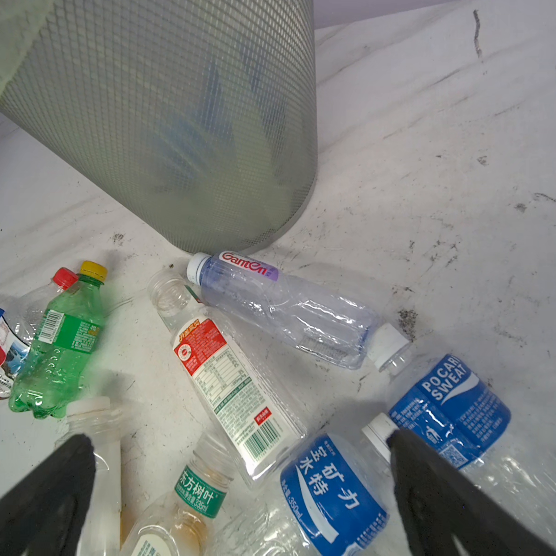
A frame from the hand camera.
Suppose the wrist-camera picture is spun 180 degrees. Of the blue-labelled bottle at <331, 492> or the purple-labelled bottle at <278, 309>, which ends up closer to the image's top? The blue-labelled bottle
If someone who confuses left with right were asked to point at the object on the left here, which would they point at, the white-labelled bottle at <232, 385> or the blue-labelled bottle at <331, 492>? The blue-labelled bottle
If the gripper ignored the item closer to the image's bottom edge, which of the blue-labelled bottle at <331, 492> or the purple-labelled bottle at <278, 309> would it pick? The purple-labelled bottle
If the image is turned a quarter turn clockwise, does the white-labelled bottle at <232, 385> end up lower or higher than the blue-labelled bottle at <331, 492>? Higher
